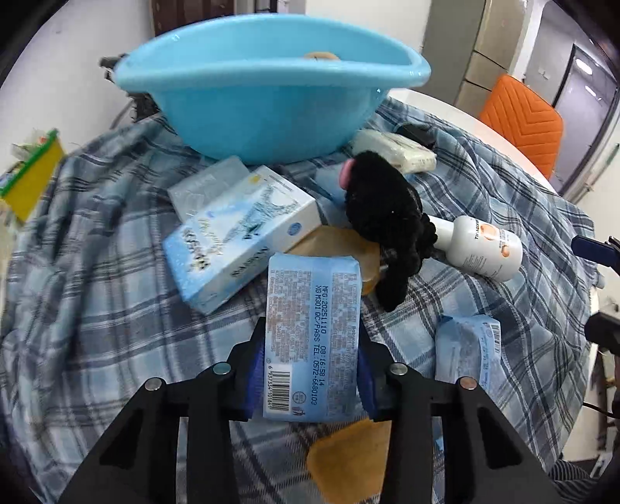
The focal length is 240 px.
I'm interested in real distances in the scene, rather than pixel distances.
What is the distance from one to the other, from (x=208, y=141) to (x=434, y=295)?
20.6 centimetres

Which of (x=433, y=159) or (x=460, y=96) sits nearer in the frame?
(x=433, y=159)

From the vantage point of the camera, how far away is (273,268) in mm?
99

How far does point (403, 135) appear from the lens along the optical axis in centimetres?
21.9

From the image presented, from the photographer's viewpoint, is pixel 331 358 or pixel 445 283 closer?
pixel 331 358

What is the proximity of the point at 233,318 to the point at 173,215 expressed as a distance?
9.8 cm

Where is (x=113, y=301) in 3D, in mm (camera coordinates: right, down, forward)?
(-142, 28, 127)

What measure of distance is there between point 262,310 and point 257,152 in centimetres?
12.3

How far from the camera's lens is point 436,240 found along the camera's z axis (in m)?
0.14

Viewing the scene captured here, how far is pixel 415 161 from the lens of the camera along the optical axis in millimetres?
168

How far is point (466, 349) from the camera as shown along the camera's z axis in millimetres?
109

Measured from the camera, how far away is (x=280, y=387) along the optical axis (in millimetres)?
89

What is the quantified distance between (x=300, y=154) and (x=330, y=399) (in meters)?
0.18

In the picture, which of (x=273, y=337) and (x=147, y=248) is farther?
(x=147, y=248)

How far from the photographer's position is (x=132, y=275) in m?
0.14

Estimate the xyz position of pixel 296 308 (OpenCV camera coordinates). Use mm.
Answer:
(-5, 19, 95)

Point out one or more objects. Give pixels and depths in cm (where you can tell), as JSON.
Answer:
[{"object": "black fabric pouch", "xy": [388, 225], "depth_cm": 12.4}, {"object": "blue basin", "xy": [271, 104], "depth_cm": 12.4}, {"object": "orange chair", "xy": [523, 120]}, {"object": "amber soap bar", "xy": [341, 240], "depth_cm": 14.6}, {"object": "plaid cloth", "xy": [97, 310]}, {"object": "light blue wipes pack", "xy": [314, 310], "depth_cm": 9.5}]

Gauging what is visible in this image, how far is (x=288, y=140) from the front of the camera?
0.17 meters
